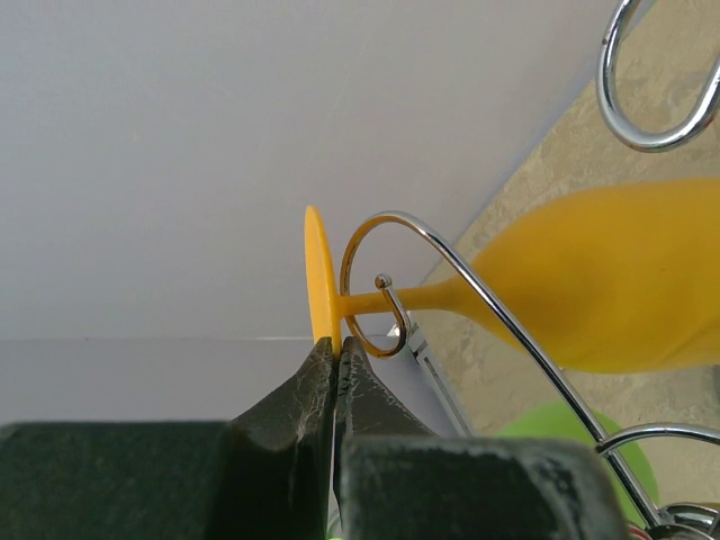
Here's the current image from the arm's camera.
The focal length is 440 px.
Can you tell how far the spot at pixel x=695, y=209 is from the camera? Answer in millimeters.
153

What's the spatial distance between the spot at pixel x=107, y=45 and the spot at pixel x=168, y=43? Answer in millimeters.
37

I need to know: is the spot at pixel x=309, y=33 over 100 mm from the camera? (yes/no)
yes

